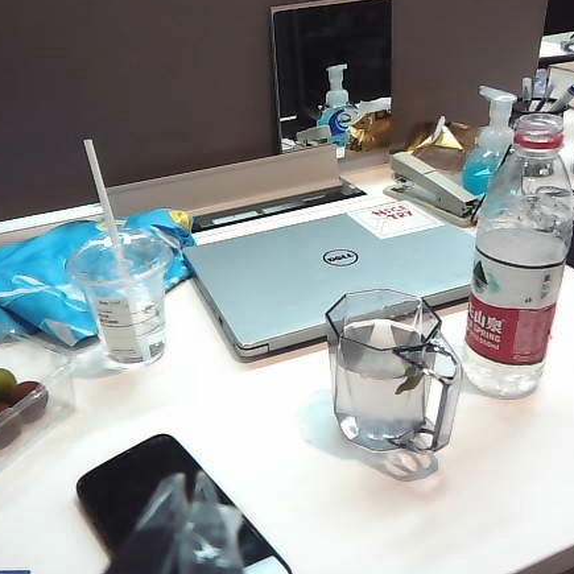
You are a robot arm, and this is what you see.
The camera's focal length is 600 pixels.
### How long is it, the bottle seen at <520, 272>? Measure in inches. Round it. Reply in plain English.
The longest visible dimension of the bottle seen at <520, 272> is 9 in.

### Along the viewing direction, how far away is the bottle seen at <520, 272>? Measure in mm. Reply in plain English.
From the lens, the bottle seen at <520, 272> is about 442 mm away.

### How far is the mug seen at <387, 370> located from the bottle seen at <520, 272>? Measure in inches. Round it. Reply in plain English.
The direct distance between the mug seen at <387, 370> and the bottle seen at <520, 272> works out to 5 in.

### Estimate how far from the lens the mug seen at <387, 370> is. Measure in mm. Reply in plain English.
Along the camera's viewing axis, the mug seen at <387, 370> is 410 mm out.

